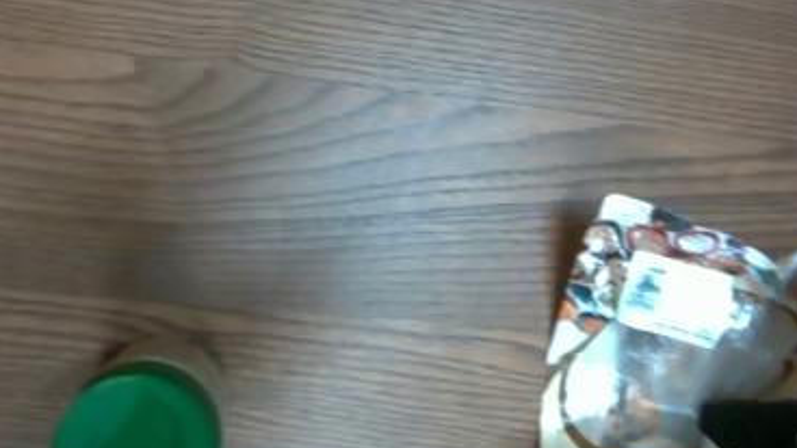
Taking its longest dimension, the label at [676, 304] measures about 5.8 cm.
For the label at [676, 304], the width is 4.0 cm.
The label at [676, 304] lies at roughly 36.5 cm from the camera.
